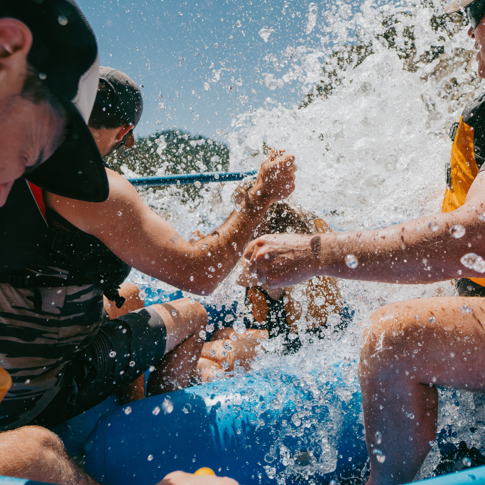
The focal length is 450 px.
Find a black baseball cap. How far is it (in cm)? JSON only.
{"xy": [117, 102], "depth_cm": 102.4}
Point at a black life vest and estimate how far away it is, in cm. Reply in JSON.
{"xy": [33, 245], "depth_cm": 79.1}
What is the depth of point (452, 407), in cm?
85.3
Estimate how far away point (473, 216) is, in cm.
69.9
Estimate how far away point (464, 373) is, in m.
0.754
